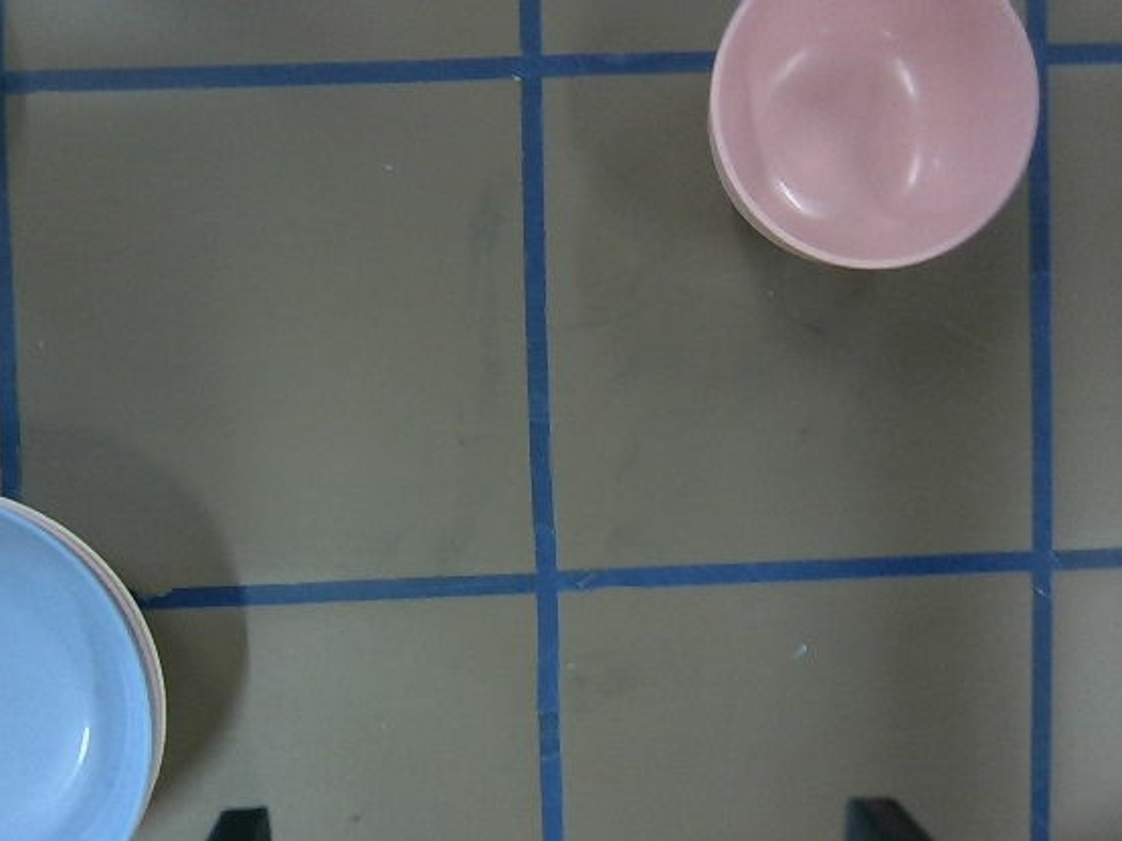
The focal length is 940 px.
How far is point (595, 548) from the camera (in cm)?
45.7
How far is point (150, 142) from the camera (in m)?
0.443
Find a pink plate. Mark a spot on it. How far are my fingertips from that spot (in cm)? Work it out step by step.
Where the fingertips would meet: pixel (552, 823), depth ≈ 16.0 cm
Pink plate: pixel (872, 122), depth ≈ 43.7 cm
Forward = object depth − fingertip depth = 43.7 − 16.0 = 27.7 cm
Right of the fingertips ≈ 16.9 cm
Down from the fingertips ≈ -22.7 cm
Distance = √(forward² + right² + down²) = √(27.7² + 16.9² + (-22.7)²) = 39.6 cm
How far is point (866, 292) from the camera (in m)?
0.452
